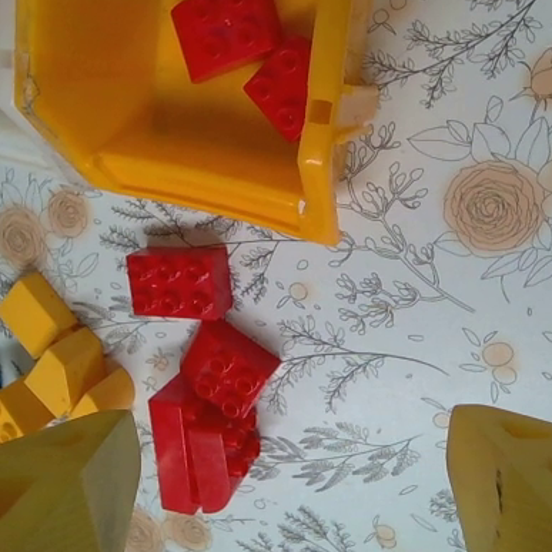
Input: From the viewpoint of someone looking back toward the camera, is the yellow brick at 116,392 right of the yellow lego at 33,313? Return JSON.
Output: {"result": "no"}
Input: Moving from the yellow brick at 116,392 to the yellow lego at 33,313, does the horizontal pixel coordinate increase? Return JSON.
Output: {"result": "no"}
